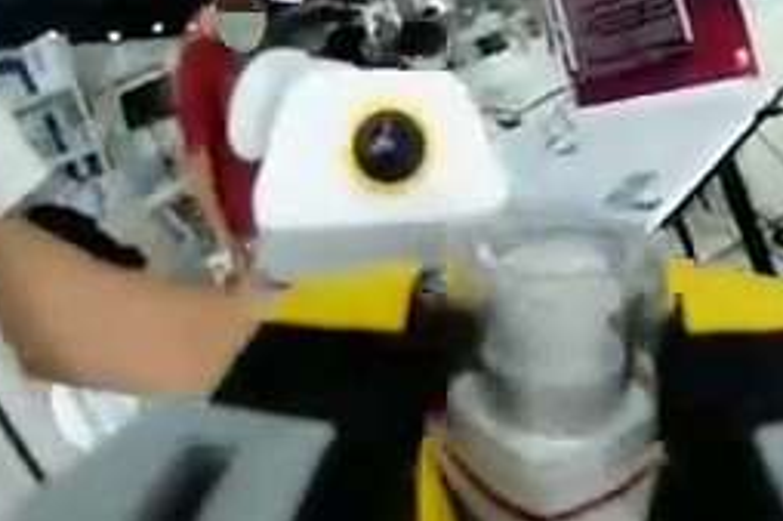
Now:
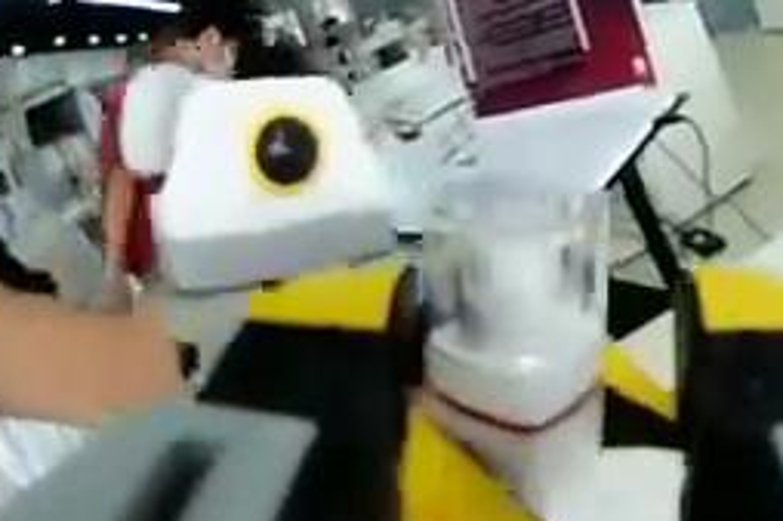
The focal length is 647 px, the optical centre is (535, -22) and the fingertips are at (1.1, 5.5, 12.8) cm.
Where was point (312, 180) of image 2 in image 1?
[416, 175]
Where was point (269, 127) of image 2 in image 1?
[371, 121]
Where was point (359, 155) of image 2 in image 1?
[465, 147]
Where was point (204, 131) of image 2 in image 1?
[301, 123]
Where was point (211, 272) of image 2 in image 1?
[296, 265]
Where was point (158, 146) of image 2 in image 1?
[256, 133]
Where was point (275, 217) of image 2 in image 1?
[372, 209]
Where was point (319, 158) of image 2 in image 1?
[424, 153]
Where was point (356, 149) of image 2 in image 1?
[463, 140]
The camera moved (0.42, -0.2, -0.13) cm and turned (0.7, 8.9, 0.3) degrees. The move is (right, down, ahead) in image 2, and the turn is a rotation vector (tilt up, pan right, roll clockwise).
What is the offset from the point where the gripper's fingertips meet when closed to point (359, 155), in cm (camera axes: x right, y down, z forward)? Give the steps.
In image 1: (465, 147)
Lens distortion: small
Corrected for the turn = (465, 147) rotated by (-0.7, -8.9, -0.3) degrees = (361, 161)
Disparity in y = 161 - 155 = 6 px, too small to triangulate
Depth by eye: about 19.6 cm
Right of the camera: about -5.7 cm
Down from the camera: about 5.7 cm
Offset = (right, down, depth) - fingertips = (-5.7, 5.7, 19.6) - (1.1, 5.5, 12.8) = (-6.8, 0.2, 6.8) cm
Would the fingertips close on that exact spot? no
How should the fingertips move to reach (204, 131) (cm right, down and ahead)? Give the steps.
In image 1: (301, 123)
Lens distortion: too large to triangulate
Depth by eye: about 16.9 cm
Right of the camera: about -9.8 cm
Down from the camera: about 4.5 cm
Offset = (right, down, depth) - fingertips = (-9.8, 4.5, 16.9) - (1.1, 5.5, 12.8) = (-10.9, -1.0, 4.1) cm
Would the fingertips close on that exact spot? no
